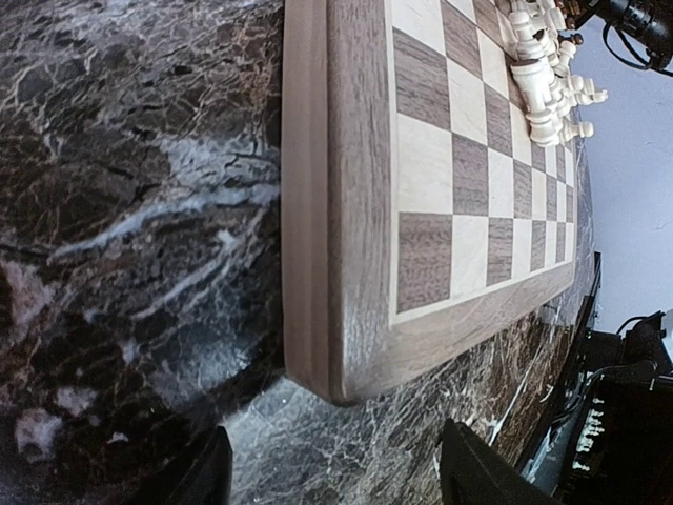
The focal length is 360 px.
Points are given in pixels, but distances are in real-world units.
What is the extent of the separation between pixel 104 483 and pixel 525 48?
25.9 cm

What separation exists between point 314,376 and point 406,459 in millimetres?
105

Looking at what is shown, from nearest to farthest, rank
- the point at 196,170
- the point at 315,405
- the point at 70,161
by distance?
the point at 70,161 < the point at 196,170 < the point at 315,405

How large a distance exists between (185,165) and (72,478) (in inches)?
3.57

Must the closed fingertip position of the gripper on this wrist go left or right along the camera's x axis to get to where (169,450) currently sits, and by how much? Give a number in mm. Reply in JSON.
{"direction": "left", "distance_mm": 47}

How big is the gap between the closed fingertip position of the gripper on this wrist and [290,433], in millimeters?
27

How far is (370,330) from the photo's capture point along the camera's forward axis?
9.7 centimetres

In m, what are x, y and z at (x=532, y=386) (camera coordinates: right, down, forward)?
(0.198, 0.128, 0.294)

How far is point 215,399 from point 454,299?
8.8 centimetres

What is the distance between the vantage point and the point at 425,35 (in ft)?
0.350

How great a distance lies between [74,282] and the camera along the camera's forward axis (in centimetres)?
7.0

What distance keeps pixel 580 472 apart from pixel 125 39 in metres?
1.019

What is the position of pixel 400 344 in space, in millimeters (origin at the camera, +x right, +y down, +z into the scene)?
(22, 27, 106)

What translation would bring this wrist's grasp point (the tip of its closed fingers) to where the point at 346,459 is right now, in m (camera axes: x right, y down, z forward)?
(0.005, 0.030, 0.040)

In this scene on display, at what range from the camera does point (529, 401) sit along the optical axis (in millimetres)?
295

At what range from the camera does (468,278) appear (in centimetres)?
13.1

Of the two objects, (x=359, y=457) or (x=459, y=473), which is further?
(x=359, y=457)

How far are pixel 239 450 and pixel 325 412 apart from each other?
0.036 metres

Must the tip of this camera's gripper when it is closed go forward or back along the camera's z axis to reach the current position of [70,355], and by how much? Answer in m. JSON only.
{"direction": "back", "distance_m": 0.023}

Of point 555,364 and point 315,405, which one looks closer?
point 315,405

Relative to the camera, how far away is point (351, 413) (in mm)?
132

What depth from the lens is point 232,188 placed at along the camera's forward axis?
9.5 cm

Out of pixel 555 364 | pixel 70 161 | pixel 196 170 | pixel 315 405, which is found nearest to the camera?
pixel 70 161

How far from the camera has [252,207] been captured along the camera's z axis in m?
0.100

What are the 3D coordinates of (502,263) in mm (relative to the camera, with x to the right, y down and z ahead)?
(80, 4, 153)

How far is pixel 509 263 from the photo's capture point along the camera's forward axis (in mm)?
159

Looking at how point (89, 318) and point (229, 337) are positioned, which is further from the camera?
point (229, 337)
